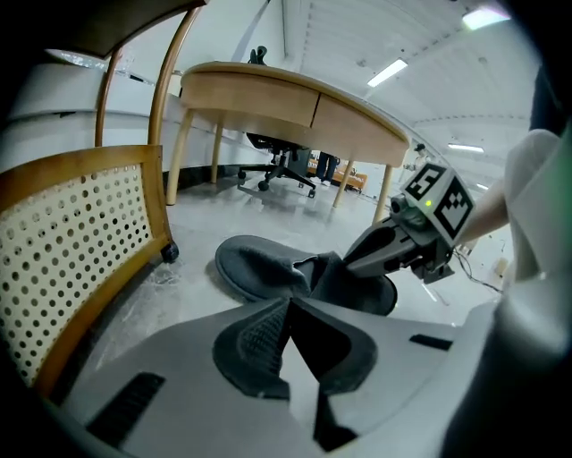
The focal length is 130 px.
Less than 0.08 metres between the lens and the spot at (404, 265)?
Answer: No
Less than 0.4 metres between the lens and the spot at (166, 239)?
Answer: Yes
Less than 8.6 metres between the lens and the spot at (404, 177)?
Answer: Yes
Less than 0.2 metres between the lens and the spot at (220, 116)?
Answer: No
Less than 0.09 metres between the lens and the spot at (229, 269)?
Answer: No
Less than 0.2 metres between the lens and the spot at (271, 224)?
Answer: No
